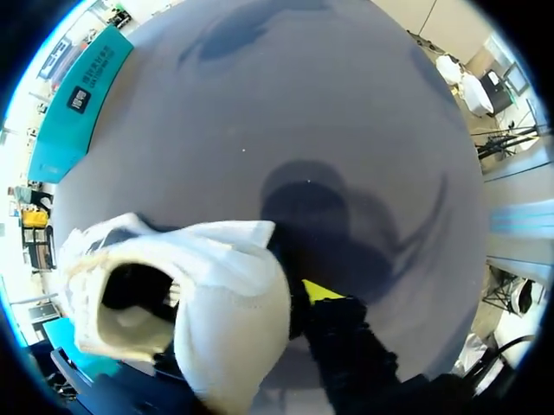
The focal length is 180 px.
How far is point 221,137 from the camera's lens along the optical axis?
0.159 m

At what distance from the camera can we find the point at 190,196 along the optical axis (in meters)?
0.159

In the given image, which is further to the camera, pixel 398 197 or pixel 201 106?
pixel 201 106

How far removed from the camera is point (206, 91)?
0.546ft

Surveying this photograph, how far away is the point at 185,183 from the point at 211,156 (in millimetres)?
36

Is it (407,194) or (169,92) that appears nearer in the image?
(407,194)

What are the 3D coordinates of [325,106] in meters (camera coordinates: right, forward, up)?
(0.047, 0.149, 0.100)

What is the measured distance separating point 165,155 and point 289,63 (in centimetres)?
17.2

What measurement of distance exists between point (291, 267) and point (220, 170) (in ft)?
0.342

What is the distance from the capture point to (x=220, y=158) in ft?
0.518

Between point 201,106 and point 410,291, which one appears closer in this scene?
point 410,291

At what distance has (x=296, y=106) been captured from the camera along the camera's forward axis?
0.153 metres

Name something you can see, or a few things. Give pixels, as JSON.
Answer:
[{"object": "heel collar", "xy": [215, 285]}]

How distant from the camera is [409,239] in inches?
5.24

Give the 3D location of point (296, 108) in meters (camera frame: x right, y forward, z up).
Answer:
(0.020, 0.152, 0.097)

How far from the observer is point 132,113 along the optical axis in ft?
0.598

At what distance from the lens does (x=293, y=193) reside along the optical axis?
148mm

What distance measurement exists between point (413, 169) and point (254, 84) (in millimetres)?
182
